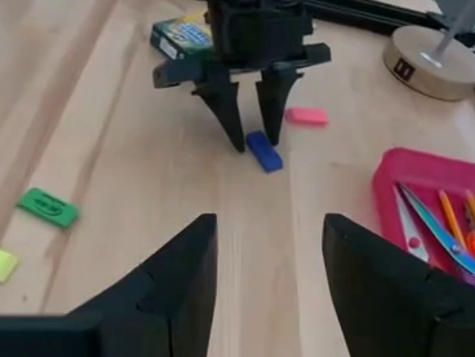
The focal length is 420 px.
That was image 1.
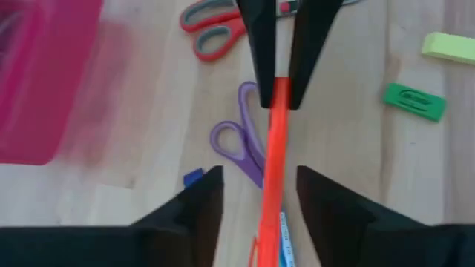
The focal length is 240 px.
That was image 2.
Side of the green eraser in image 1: left.
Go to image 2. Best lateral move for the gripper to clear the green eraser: left.
